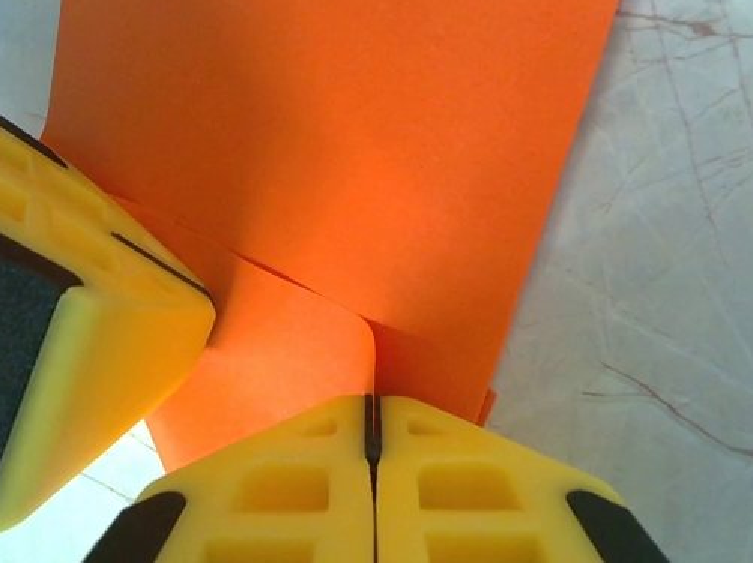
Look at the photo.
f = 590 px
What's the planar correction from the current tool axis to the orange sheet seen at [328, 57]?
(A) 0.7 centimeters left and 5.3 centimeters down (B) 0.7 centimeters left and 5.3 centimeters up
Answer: B
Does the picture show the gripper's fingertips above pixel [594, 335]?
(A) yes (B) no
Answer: B
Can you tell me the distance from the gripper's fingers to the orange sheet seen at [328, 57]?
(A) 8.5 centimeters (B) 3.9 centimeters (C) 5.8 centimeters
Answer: C
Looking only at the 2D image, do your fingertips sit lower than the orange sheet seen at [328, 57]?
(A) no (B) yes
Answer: B
